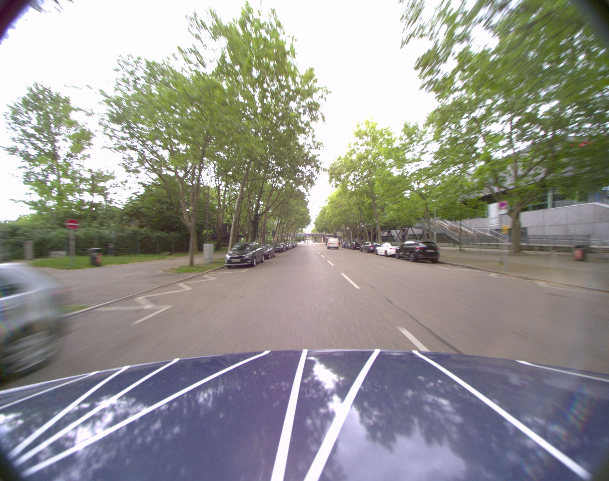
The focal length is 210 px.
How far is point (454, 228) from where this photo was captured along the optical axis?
42.9 meters

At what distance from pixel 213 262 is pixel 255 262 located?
4526 millimetres

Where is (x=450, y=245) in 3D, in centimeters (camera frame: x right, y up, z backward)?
(2511, -40, -3698)

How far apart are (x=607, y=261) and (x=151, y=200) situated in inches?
1546

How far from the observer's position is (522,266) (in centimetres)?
1173

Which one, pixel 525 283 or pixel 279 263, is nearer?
pixel 525 283

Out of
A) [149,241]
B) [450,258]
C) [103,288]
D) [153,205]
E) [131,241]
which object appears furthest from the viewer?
[153,205]

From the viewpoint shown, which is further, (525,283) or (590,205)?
(590,205)

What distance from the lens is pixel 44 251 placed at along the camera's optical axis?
1623 centimetres

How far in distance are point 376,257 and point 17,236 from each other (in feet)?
92.3

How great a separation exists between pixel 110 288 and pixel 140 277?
252cm

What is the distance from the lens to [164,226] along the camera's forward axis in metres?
28.2

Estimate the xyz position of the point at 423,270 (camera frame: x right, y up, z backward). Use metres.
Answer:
(5.92, -1.41, -10.75)

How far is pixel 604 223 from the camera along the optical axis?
2657 cm

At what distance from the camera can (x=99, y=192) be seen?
883 inches

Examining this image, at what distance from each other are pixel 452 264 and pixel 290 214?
32869 millimetres

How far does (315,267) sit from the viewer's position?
12.2 meters

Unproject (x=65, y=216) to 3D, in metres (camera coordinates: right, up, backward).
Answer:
(-20.81, 2.25, -18.56)

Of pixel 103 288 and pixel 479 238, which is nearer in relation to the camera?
pixel 103 288

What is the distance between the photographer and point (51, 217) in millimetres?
18685

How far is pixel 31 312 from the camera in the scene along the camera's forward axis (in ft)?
9.10

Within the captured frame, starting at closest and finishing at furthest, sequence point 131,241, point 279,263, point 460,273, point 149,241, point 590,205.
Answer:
point 460,273 → point 279,263 → point 131,241 → point 149,241 → point 590,205

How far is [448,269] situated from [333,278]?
7.60 metres
